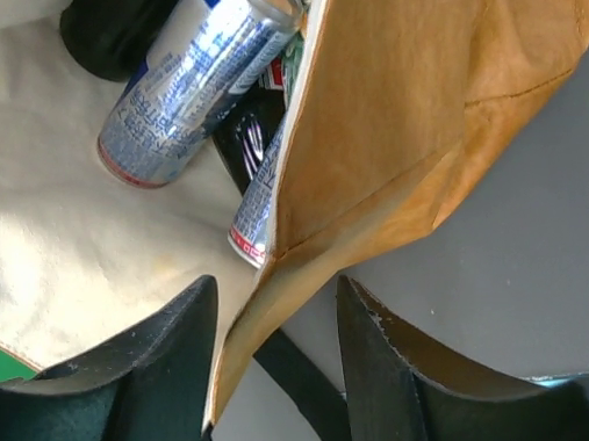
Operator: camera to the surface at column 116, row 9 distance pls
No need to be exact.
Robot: 10 inches from the camera.
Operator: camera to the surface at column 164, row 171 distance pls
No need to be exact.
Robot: 10 inches from the camera.
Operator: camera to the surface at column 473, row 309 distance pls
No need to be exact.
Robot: 11 inches from the camera.
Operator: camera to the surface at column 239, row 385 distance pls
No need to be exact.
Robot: 14 inches from the camera.
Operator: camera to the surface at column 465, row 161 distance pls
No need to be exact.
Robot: 10 inches from the camera.
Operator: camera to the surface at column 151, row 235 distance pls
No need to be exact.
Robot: 10 inches from the camera.
